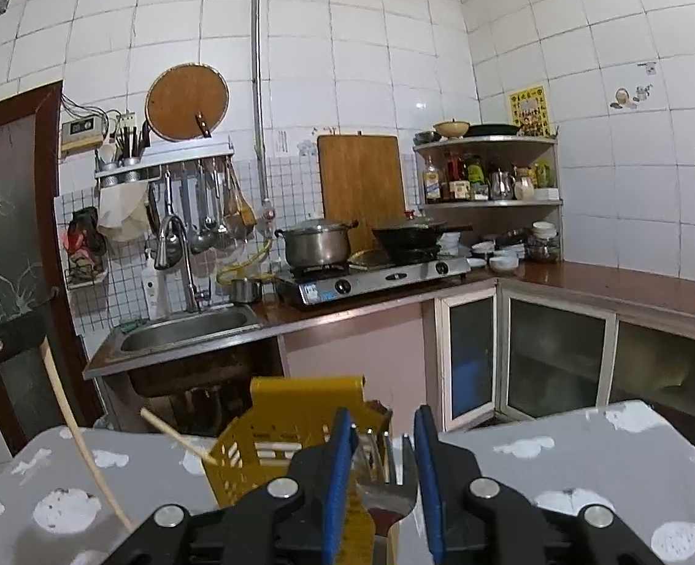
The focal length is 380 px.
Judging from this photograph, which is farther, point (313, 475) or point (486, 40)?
point (486, 40)

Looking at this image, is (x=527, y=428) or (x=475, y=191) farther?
(x=475, y=191)

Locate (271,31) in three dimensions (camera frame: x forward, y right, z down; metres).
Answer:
(1.502, -0.388, -1.207)

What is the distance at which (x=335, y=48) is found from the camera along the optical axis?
1.650m

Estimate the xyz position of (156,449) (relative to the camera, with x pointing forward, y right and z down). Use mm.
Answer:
(479, -296, 241)

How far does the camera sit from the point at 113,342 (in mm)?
1131

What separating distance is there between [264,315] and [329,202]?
696mm

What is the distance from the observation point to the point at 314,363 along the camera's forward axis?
1.199 meters

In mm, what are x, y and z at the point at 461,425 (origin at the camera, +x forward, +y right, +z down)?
(1483, 484, 610)

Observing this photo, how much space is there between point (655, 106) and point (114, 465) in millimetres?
2048

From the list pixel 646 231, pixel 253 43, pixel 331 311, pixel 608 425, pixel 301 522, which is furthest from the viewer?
pixel 253 43

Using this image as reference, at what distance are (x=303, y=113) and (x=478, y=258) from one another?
1.084 meters

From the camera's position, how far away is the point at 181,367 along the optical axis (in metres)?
1.062

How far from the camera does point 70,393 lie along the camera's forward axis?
131.3 cm

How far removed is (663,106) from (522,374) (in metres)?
1.355

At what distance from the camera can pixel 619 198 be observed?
1366mm

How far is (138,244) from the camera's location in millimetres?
1397

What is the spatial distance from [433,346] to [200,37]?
1.706 metres

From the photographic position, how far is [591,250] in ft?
5.119

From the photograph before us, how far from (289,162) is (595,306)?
136.4cm

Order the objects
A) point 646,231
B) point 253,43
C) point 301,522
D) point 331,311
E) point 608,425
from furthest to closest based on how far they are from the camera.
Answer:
point 253,43 > point 646,231 > point 331,311 > point 608,425 > point 301,522

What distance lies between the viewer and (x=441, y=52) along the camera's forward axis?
6.255 feet

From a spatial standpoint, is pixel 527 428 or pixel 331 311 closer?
pixel 527 428
